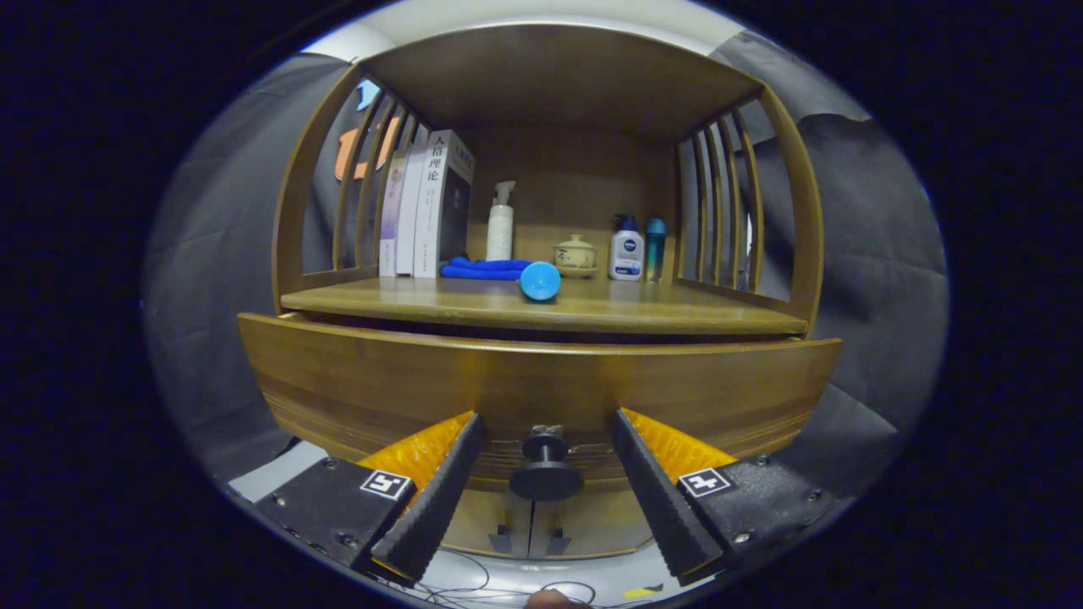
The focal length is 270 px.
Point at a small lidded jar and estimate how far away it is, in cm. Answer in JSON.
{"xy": [574, 254], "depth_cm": 43.7}
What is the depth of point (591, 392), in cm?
14.3
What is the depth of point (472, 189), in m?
0.474
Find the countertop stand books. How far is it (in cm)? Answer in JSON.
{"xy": [427, 204], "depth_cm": 33.3}
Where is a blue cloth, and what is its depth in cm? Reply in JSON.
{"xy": [483, 268], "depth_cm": 37.1}
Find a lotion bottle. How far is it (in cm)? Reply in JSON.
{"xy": [627, 252], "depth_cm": 47.8}
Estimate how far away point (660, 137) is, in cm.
43.4
